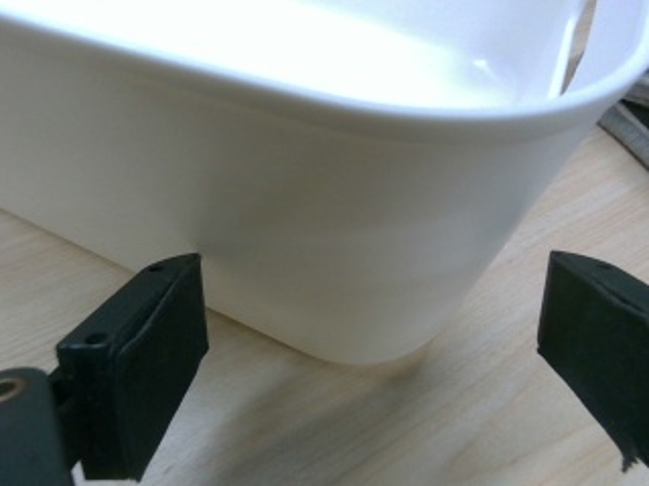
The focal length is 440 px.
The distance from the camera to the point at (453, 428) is 0.121 m.
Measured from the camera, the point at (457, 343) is 0.136 m away.
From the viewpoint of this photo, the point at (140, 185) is 0.084 m away.
